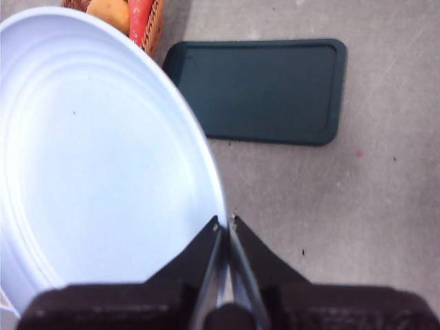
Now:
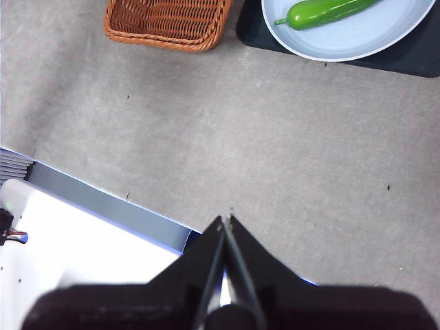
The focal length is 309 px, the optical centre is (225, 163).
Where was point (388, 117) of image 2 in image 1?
[291, 185]
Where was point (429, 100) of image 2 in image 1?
[322, 166]
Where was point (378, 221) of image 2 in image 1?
hidden
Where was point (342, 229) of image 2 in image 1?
hidden
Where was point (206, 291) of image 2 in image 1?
on the gripper
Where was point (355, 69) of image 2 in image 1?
[256, 145]
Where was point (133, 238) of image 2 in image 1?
out of view
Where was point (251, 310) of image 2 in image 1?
on the gripper
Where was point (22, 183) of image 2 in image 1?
out of view
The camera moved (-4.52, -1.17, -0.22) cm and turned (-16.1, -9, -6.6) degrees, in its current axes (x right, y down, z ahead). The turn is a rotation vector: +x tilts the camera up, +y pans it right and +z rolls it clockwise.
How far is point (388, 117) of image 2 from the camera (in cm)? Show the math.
In image 1: (291, 185)
Lens distortion: small
Without the rotation = (291, 185) rotated by (16.1, 9, 6.6) degrees = (348, 107)
Disparity in x = 348 − 388 = -40 px
Pixels from centre = 348 − 225 = 123 px
Depth = (focal length × move right − pixels from centre × move ahead) ÷ disparity = (309 × (-4.52) − 123 × (-0.22)) ÷ (-40) = (-1396.68 − (-27.06)) ÷ (-40) = -1369.62 ÷ (-40) = 34.2 cm
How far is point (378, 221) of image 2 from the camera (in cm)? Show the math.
In image 1: hidden, so can't triangulate
Depth by eye ≈ 33.7 cm
